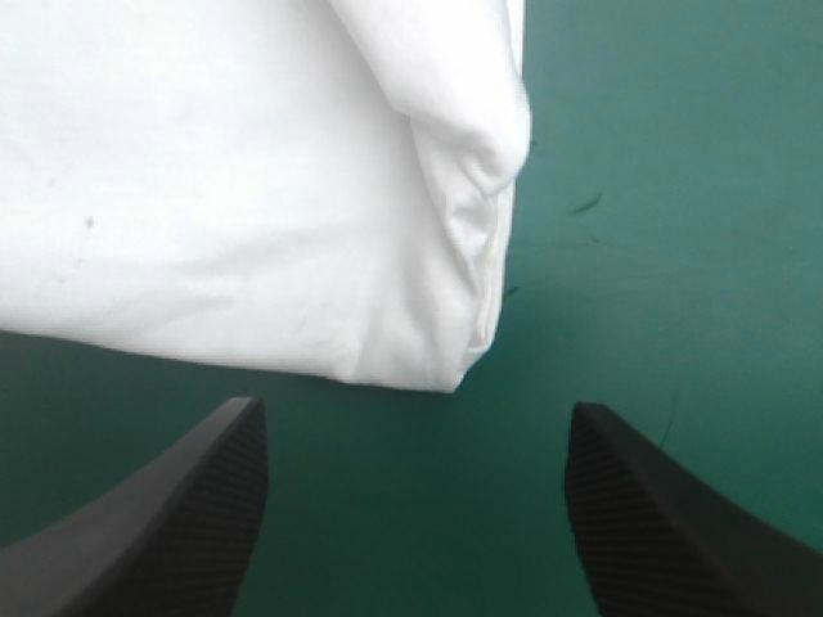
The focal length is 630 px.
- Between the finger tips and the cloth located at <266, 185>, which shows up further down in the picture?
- In the picture, the finger tips appear further down.
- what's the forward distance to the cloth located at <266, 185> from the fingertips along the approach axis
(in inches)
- The cloth located at <266, 185> is 2.7 inches ahead.
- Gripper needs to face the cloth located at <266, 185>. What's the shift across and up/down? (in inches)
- 1.6 inches left and 1.4 inches up, then it's aligned.
